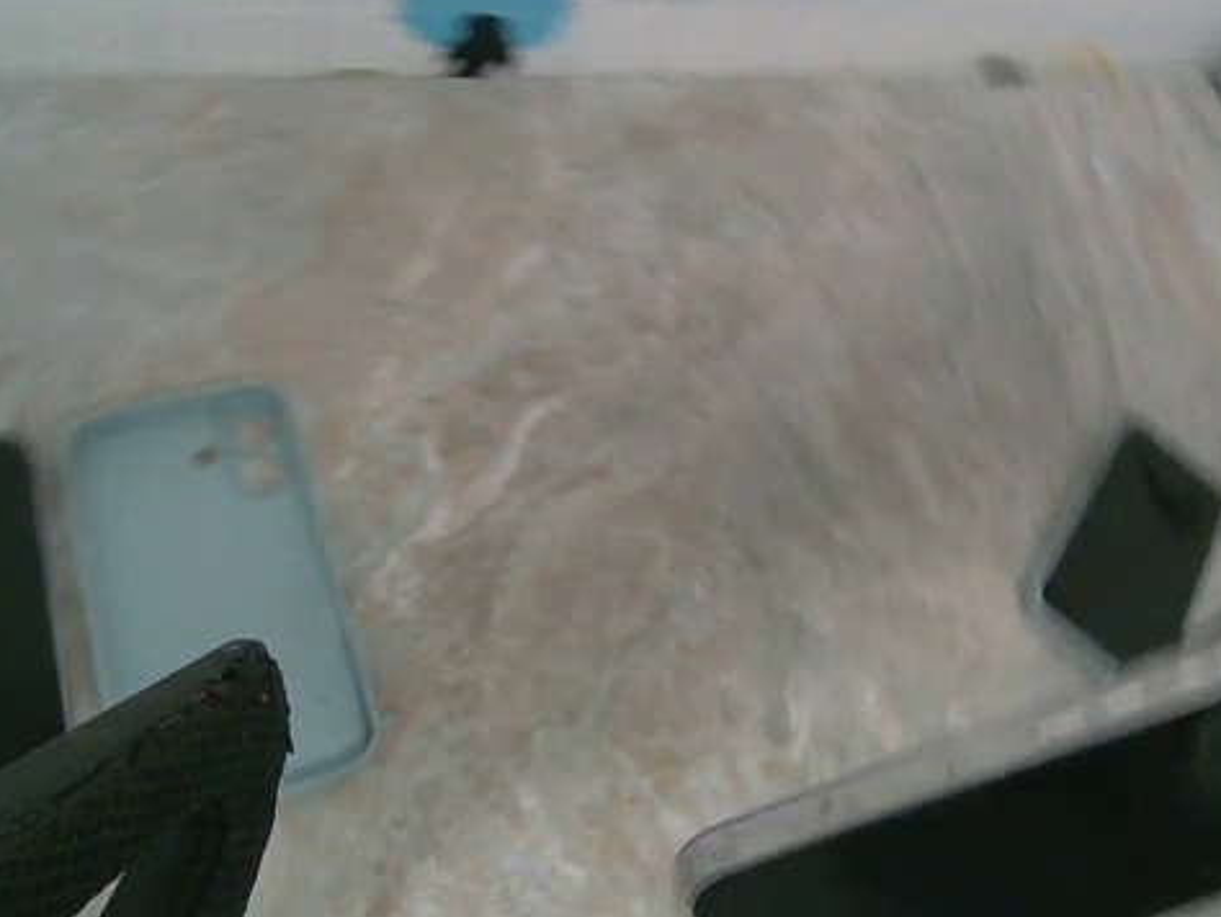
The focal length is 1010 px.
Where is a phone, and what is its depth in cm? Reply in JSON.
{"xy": [1121, 586], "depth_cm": 47.0}
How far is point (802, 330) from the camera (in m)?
0.51
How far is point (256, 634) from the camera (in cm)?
33.9
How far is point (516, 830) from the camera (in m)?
0.33
